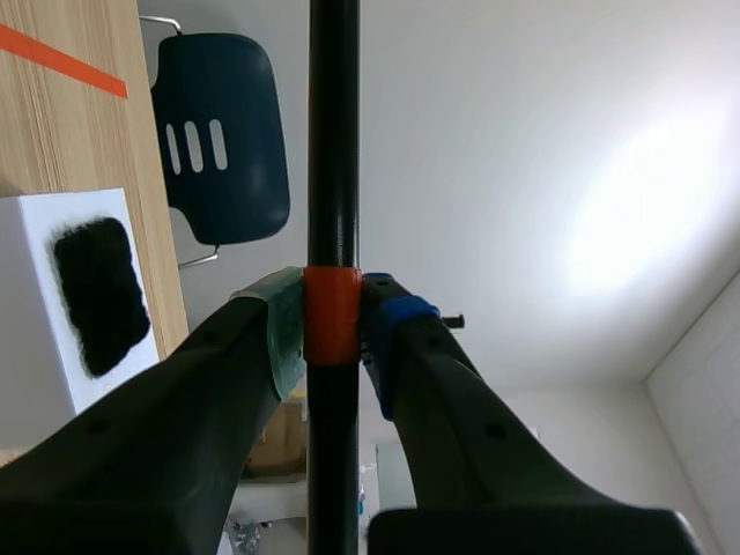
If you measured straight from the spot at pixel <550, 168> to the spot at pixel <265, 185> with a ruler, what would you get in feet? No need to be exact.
3
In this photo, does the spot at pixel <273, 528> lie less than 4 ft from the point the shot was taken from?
no
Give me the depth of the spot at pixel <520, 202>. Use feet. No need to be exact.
5
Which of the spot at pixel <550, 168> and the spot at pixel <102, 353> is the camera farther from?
spot at pixel <550, 168>
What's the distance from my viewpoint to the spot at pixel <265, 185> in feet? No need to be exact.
3
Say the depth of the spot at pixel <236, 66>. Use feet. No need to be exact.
3
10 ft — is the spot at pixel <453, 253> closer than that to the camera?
yes
